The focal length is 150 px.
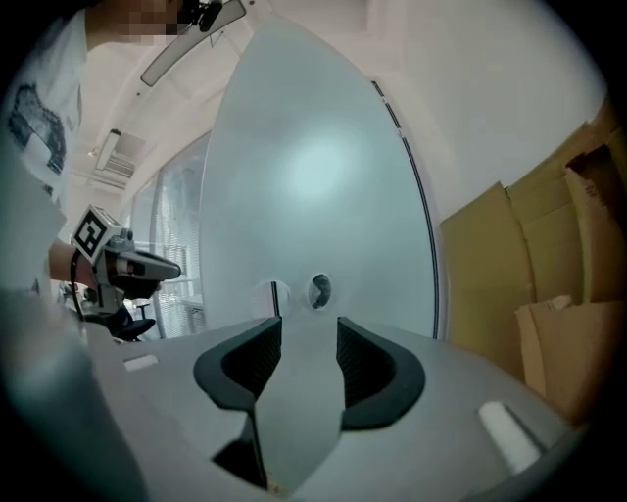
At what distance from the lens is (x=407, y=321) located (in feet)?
2.005

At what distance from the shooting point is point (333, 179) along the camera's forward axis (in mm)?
733

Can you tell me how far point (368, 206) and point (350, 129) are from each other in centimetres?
49.7

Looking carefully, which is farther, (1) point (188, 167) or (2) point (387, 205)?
(1) point (188, 167)

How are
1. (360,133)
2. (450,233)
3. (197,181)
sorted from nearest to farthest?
(450,233), (360,133), (197,181)

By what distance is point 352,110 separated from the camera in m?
0.737

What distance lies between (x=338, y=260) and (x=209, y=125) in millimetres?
1686

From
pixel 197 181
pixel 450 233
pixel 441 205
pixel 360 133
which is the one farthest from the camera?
pixel 197 181

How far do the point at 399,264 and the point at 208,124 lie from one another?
194.6 centimetres

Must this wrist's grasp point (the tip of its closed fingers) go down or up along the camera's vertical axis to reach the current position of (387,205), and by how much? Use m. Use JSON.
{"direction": "up", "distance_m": 0.253}

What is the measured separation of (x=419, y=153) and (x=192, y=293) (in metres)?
1.740

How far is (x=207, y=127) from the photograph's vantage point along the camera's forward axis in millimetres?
1011

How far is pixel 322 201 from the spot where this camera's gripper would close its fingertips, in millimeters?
691

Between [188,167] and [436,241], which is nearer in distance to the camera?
[436,241]

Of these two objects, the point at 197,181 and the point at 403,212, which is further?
the point at 197,181

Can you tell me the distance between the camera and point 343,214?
2.339 ft

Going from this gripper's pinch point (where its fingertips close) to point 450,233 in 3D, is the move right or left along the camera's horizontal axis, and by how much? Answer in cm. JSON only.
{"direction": "right", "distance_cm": 51.3}

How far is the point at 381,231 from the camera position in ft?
2.199

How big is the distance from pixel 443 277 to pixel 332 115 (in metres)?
1.116

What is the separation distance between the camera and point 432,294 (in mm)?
593

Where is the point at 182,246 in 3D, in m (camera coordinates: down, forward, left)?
(0.006, 0.958, 1.025)

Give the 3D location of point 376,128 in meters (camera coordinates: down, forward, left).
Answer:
(-0.692, 0.701, -0.384)

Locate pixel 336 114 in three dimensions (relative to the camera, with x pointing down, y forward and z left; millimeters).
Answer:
(-840, 755, -158)

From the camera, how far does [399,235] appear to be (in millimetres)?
650

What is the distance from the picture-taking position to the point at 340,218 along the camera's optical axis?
715mm

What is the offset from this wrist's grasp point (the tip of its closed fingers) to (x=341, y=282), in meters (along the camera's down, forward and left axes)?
(0.123, 0.579, -0.148)

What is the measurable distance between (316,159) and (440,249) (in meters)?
0.784
